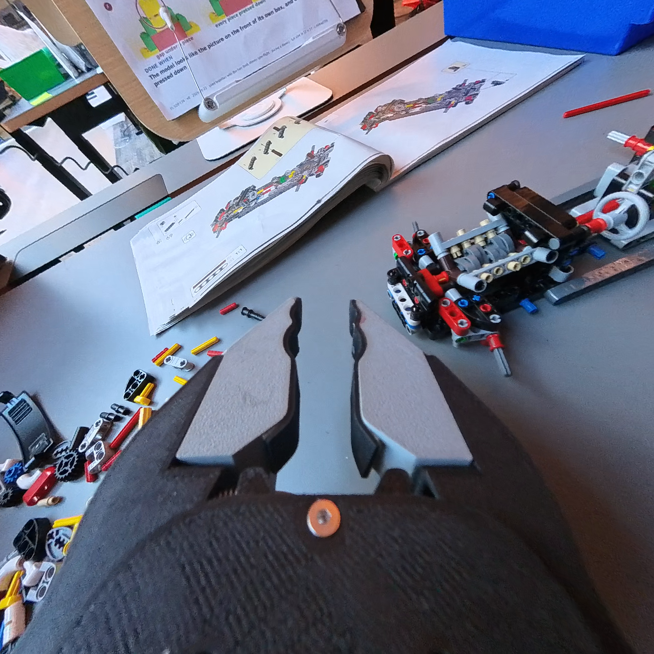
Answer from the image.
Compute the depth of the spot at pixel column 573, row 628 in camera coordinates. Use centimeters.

The spot at pixel column 573, row 628 has a depth from the camera of 3.9 centimetres.

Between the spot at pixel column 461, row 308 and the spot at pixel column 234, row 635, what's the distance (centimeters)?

The vector from the spot at pixel column 461, row 308 to the spot at pixel column 234, row 635 has a length of 15.4 centimetres.

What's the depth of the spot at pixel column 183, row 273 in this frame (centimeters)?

The spot at pixel column 183, row 273 is at a depth of 27.9 centimetres.

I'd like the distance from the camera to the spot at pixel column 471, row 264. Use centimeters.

From the viewpoint of this photo, the spot at pixel column 471, row 264 is 15.9 centimetres away.

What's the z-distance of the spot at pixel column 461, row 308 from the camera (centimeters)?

The picture puts the spot at pixel column 461, row 308 at a depth of 15.3 centimetres.

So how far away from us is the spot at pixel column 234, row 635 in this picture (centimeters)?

The depth of the spot at pixel column 234, row 635 is 3.8 centimetres.

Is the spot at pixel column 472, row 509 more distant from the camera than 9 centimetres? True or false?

false

